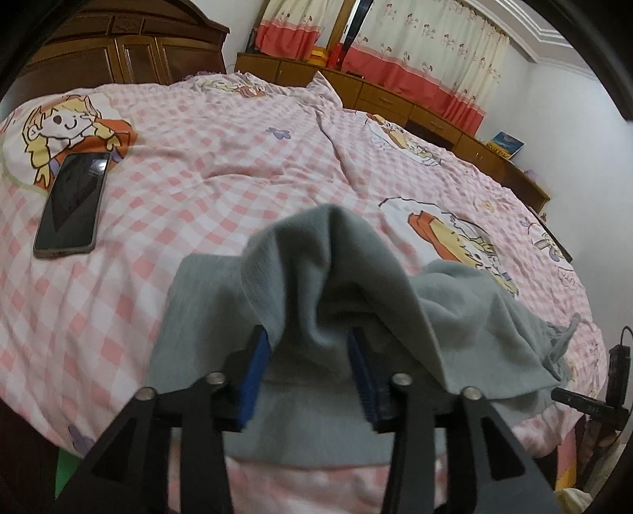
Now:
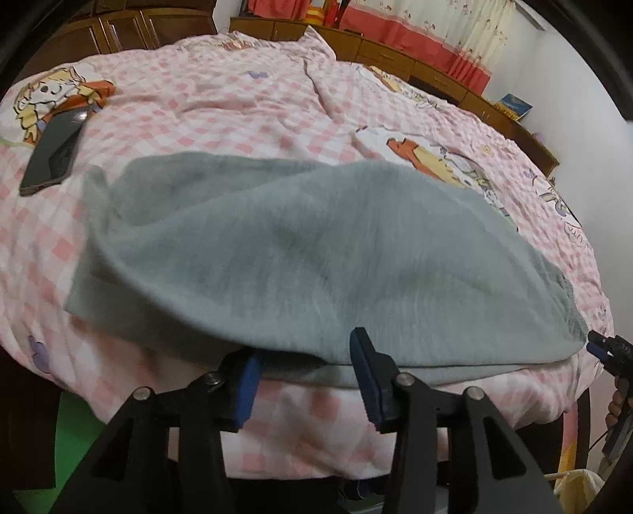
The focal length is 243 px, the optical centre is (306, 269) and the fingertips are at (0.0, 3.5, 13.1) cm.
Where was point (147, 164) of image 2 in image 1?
[206, 268]
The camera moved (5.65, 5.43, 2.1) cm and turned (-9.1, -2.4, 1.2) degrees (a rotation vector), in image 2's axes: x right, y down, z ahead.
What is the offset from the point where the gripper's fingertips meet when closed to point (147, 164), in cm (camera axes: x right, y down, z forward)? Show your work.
In image 1: (206, 268)
Lens distortion: too large to triangulate
Depth ≈ 14.7 cm
Right of the camera ≈ -12.4 cm
Down from the camera ≈ -8.3 cm
Offset = (right, down, depth) − fingertips = (-12.4, -8.3, 14.7) − (0.0, 3.5, 13.1) = (-12.4, -11.8, 1.6) cm
Between the fingers? no
